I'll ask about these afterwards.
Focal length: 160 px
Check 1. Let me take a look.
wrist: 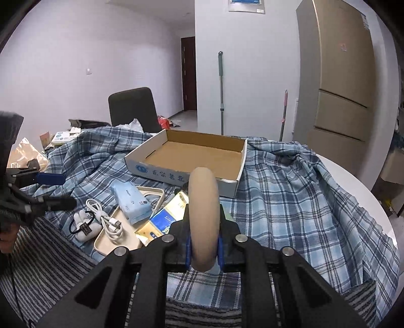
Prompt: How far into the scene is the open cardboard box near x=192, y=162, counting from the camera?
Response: 37.0 cm

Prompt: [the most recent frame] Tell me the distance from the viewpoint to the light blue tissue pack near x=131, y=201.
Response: 21.0 cm

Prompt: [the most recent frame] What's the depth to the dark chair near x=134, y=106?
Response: 101.5 cm

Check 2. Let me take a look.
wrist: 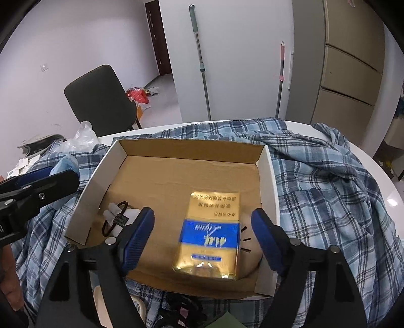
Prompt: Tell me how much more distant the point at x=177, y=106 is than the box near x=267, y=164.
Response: 186.6 cm

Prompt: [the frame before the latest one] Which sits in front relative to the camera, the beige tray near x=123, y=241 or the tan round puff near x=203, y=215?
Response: the tan round puff

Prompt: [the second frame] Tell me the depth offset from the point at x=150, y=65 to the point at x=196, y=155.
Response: -264.9 cm

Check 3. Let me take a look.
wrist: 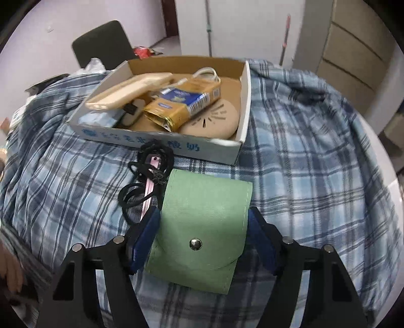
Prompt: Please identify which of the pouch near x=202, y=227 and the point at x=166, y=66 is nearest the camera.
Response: the pouch near x=202, y=227

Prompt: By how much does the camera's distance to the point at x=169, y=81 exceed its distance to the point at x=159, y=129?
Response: 5.4 cm

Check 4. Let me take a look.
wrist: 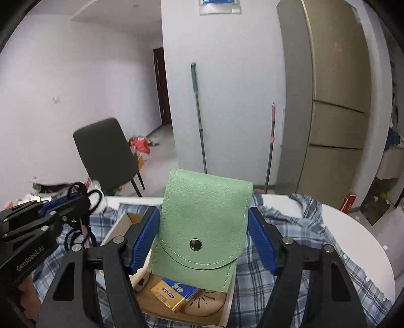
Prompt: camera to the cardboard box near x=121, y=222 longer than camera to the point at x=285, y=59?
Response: no

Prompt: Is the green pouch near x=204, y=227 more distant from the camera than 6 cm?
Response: yes

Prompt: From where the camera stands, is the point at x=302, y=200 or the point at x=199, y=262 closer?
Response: the point at x=199, y=262

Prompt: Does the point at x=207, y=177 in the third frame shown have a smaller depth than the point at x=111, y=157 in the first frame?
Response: yes

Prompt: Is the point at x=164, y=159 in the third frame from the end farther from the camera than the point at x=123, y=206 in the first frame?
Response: yes

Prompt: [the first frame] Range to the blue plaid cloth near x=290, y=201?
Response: 24.8 cm

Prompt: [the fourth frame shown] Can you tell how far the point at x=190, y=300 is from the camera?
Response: 17.1 cm

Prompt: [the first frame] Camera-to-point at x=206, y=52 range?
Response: 111.9 cm

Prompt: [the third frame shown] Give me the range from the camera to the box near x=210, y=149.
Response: 13.9 cm

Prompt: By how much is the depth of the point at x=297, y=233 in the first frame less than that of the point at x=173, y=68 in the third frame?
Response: 5.8 cm

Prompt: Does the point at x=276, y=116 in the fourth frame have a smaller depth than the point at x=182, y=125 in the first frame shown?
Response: yes

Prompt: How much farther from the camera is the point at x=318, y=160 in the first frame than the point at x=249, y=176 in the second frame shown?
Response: 5.3 cm

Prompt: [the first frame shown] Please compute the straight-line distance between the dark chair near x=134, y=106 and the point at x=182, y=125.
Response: 214.4 cm

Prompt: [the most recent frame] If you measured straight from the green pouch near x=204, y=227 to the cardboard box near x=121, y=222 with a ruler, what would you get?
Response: 25.9 cm

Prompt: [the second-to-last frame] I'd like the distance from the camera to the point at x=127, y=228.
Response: 12.6 cm

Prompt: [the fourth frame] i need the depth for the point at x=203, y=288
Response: 9.8 cm

